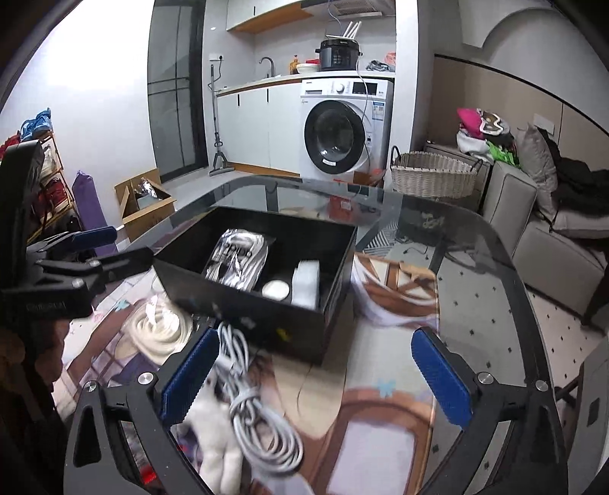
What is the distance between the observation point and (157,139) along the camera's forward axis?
5.173ft

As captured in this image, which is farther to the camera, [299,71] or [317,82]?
[299,71]

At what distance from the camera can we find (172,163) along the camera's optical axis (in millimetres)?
1826

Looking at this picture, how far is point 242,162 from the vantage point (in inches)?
81.77

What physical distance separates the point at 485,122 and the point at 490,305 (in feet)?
4.718

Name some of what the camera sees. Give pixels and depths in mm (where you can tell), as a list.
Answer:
- coiled cream band (160, 328)
- printed mat (381, 419): 149 mm
- white plush toy (217, 438): 114 mm
- round white disc (275, 290): 256 mm
- grey coiled cable (259, 419)
- sofa (552, 236)

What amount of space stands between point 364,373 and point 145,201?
1390mm

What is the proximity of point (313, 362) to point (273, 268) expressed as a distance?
0.130 metres

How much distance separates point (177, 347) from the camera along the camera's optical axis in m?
0.180

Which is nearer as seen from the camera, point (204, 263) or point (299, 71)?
point (204, 263)

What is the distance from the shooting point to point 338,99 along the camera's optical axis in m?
1.136

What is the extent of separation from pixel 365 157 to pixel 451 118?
0.791 meters

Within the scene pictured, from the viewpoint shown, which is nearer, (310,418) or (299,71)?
(310,418)

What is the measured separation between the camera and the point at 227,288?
16.5 cm

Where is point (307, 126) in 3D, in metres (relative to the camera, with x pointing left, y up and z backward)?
(0.052, 0.898, -1.350)

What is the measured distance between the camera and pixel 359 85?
3.391 ft

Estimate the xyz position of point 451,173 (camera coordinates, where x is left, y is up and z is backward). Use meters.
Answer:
(-0.619, 0.409, -0.877)

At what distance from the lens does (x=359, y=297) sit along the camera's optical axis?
0.256m
